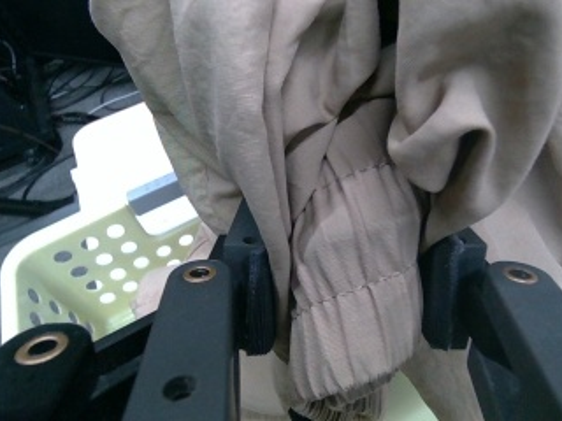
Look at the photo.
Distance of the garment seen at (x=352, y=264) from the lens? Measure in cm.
~7.9cm

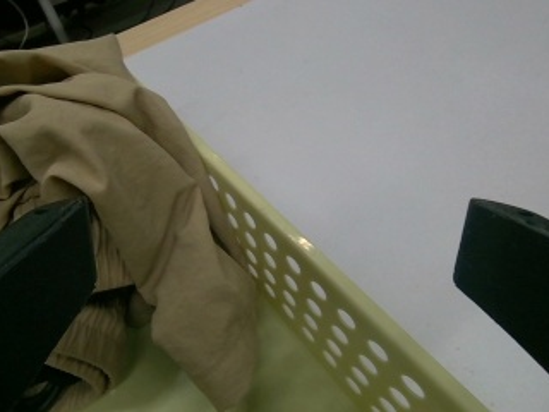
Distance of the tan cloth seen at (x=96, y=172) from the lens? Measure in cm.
~12.9cm

